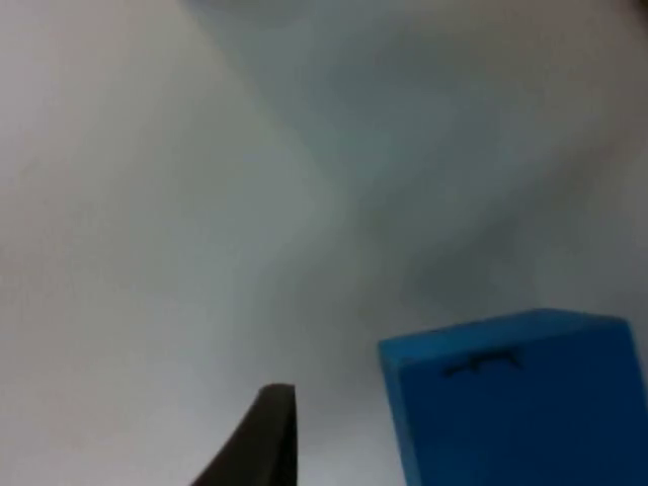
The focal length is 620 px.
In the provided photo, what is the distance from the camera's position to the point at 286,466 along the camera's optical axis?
0.088m

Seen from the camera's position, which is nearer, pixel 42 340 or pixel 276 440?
pixel 276 440

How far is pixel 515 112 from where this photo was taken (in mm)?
179

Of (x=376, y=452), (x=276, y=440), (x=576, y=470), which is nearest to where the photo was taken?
(x=276, y=440)

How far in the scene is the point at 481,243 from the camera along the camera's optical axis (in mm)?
177

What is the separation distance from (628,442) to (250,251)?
0.343 feet

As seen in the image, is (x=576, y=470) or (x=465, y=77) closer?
(x=576, y=470)

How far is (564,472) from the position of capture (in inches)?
4.94

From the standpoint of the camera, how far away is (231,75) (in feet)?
0.587

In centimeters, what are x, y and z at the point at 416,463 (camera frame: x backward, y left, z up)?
(-12.5, -1.9, -4.1)

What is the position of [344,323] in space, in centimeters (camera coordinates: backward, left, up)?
(-17.6, -0.6, -1.8)

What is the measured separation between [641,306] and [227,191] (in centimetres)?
12.2

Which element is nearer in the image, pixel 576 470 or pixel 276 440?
pixel 276 440

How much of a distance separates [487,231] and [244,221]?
7.0 centimetres

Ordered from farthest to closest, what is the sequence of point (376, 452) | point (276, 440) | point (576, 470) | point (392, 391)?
point (376, 452), point (392, 391), point (576, 470), point (276, 440)

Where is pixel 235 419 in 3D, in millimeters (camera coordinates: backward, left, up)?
(-174, 25, -45)

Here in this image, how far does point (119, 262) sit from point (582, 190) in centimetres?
13.3

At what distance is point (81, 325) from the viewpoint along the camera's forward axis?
0.175 metres

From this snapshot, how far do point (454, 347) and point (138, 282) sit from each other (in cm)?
9.2

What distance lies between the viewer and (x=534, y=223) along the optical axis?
6.98 inches

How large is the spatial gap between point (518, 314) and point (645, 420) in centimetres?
5.1

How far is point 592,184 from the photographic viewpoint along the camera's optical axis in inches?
7.01

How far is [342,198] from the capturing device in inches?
6.98
